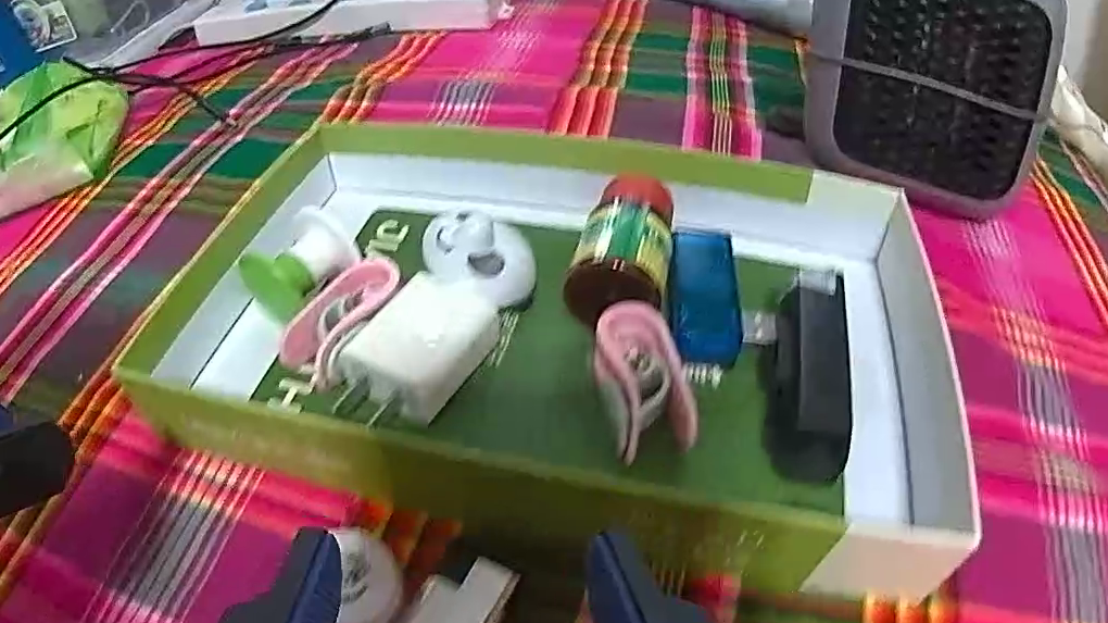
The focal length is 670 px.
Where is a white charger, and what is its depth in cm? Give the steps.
Pixel: (436, 332)
Edge pixels: (373, 400), (471, 288)
Size in pixels = sqrt((471 - 373)^2 + (400 - 288)^2) = 149 px
Physical size: about 4.5 cm
Distance = focal length * physical size / size in pixels = 670 * 4.5 / 149 = 20.2 cm
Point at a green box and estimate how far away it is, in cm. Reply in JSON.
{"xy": [911, 371], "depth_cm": 17.6}
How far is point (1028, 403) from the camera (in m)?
0.174
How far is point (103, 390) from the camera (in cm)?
22.5
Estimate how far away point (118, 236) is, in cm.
29.8
